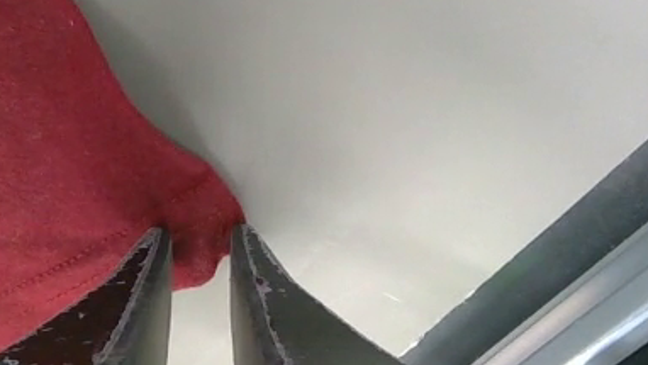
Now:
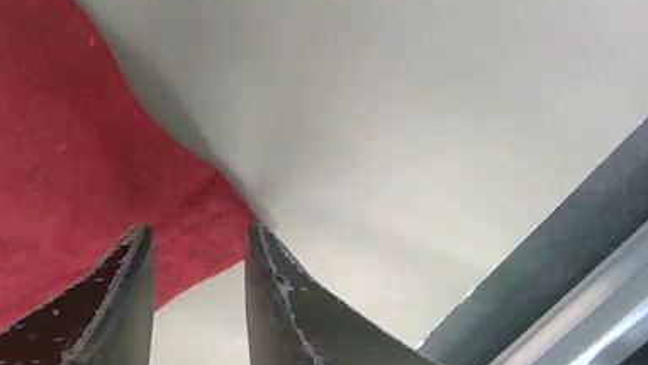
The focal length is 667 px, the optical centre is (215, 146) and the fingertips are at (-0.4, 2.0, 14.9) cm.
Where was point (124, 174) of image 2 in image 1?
[106, 168]
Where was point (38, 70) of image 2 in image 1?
[9, 51]
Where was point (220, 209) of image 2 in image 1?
[210, 207]
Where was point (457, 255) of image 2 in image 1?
[459, 257]
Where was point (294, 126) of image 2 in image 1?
[297, 120]
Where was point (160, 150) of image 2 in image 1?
[147, 143]
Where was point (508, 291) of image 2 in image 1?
[502, 290]
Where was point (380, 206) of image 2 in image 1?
[382, 207]
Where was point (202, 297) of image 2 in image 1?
[190, 298]
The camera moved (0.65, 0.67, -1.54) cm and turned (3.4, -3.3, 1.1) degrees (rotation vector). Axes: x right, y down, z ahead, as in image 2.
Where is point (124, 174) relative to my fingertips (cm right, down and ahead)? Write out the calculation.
Match in image 1: (106, 168)
Lens distortion: small
With the camera's turn undone = (106, 168) rotated by (-3.4, 3.3, -1.1) degrees = (146, 209)
Parallax in y = 209 - 174 = 35 px
Pixels from centre = 209 - 146 = 63 px
Depth = (focal length · move down - pixels from centre · move ahead) / parallax = (667 · 0.67 - 63 · (-1.54)) / 35 = (446.89 - (-97.02)) / 35 = 543.91 / 35 = 15.5 cm
Right of the camera = (x - centre x) · depth / focal length = (124 - 215) · 15.5 / 667 = -2.1 cm
Down from the camera = (y - centre y) · depth / focal length = (174 - 146) · 15.5 / 667 = 0.7 cm
From the fingertips = (right, down, depth) - fingertips = (-2.1, 0.7, 15.5) - (-0.4, 2.0, 14.9) = (-1.7, -1.3, 0.6) cm
Would the fingertips close on that exact spot? maybe
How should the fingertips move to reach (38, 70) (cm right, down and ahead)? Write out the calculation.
Match in image 1: (9, 51)
Lens distortion: small
With the camera's turn undone = (9, 51) rotated by (-3.4, 3.3, -1.1) degrees = (50, 96)
Parallax in y = 96 - 70 = 26 px
Pixels from centre = 96 - 146 = -50 px
Depth = (focal length · move down - pixels from centre · move ahead) / parallax = (667 · 0.67 - (-50) · (-1.54)) / 26 = (446.89 - 77) / 26 = 369.89 / 26 = 14.2 cm
Right of the camera = (x - centre x) · depth / focal length = (38 - 215) · 14.2 / 667 = -3.8 cm
Down from the camera = (y - centre y) · depth / focal length = (70 - 146) · 14.2 / 667 = -1.6 cm
From the fingertips = (right, down, depth) - fingertips = (-3.8, -1.6, 14.2) - (-0.4, 2.0, 14.9) = (-3.4, -3.6, -0.7) cm
Would the fingertips close on that exact spot? no
